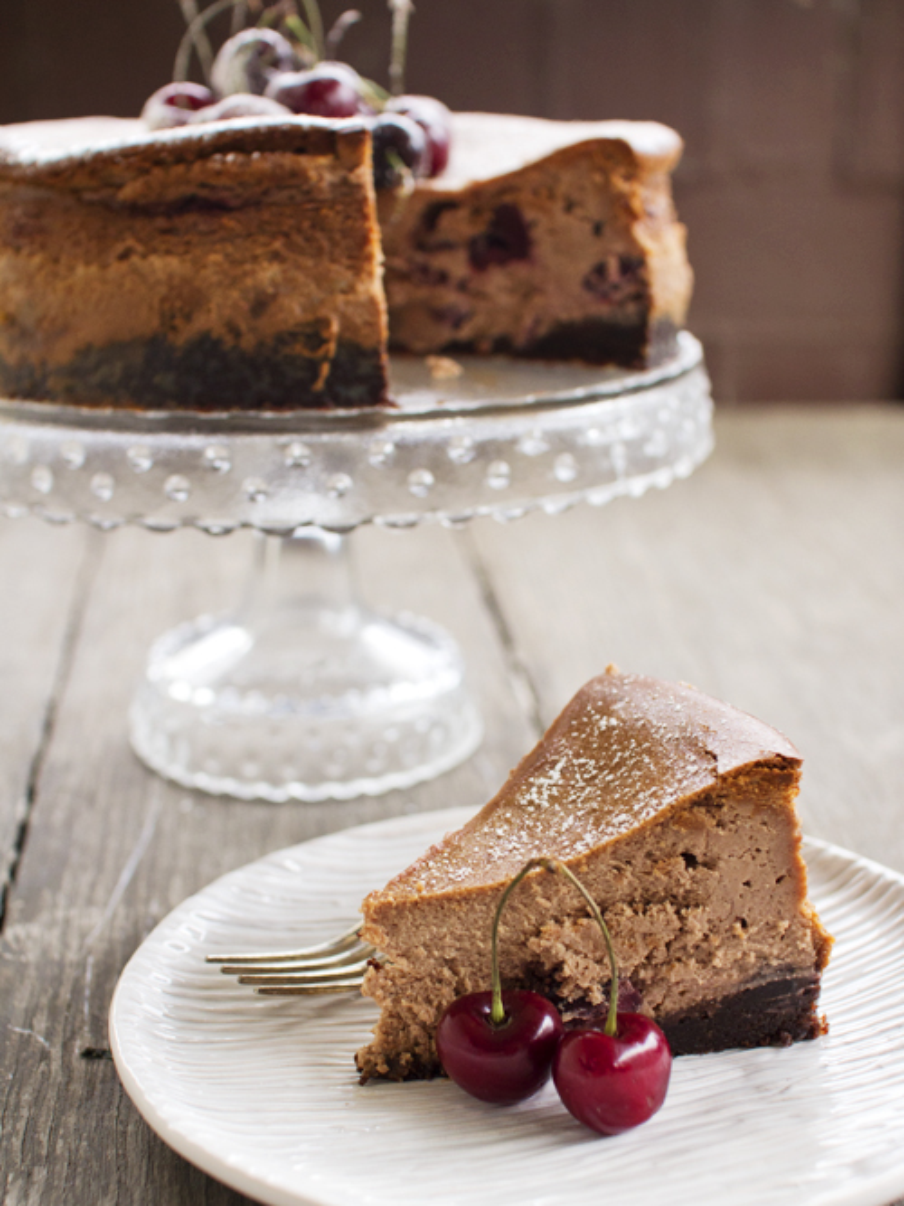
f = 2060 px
[request] I'm curious how wide the cherry pair is.
[reply] Roughly 5 centimeters.
[request] I'm wondering how far the gold fork at <302, 968> is from the red cherry at <499, 1045>.
[reply] Roughly 6 centimeters.
[request] Tell me if the slice of cheesecake at <646, 870> would slide into a 4 centimeters opening without touching the sides. Return a boolean.
[reply] False
[request] Does the width of the red cherry at <499, 1045> exceed 4.7 centimeters? Return a boolean.
[reply] False
